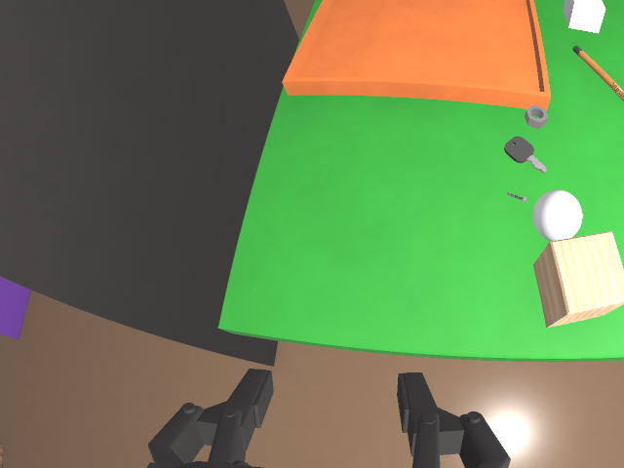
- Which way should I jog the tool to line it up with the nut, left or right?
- right
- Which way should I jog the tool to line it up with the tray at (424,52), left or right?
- right
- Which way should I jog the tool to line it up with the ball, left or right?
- right
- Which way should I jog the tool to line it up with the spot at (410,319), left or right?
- right
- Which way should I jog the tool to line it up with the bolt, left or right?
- right
